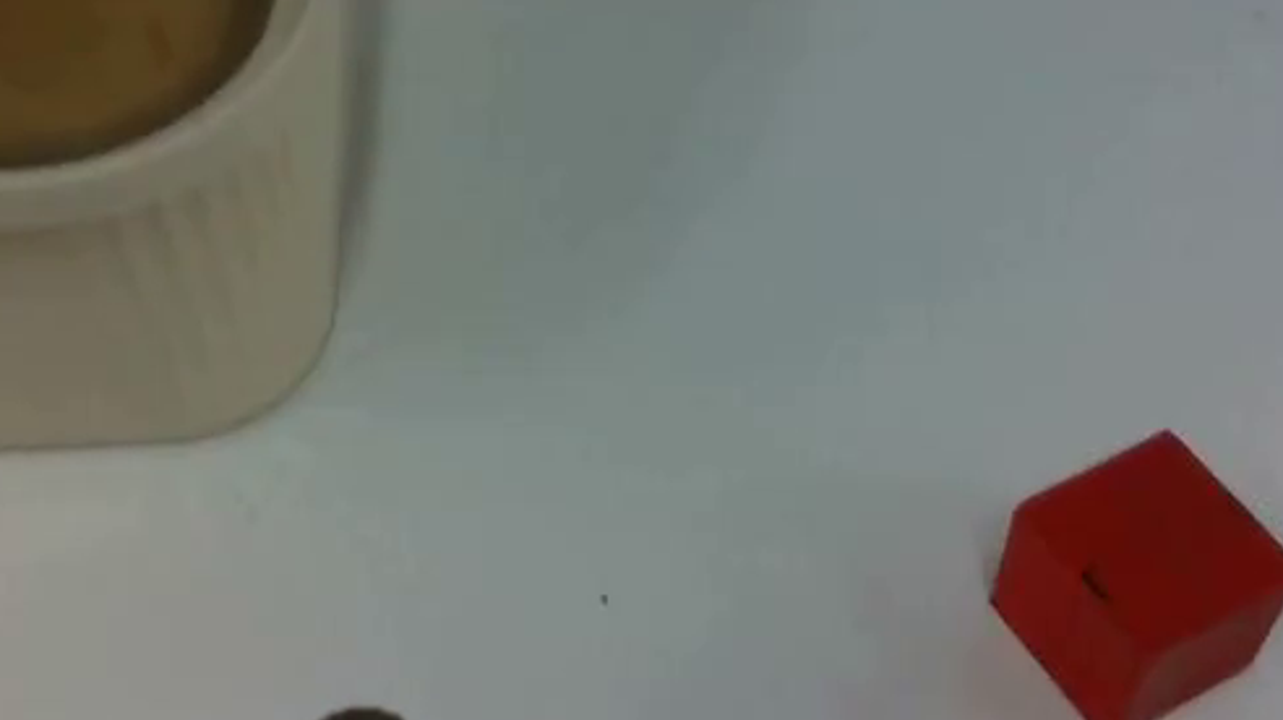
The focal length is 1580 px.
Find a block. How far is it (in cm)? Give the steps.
Position in the image: (1146, 585)
Edge pixels: (1040, 663), (1237, 500)
Size in pixels = √((1237 - 1040)² + (663 - 500)²) = 256 px
Actual size ≈ 6.5 cm
Distance = focal length · actual size / size in pixels = 1580 · 6.5 / 256 = 40.1 cm
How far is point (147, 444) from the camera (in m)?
0.508
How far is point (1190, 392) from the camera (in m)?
0.485
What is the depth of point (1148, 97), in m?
0.566
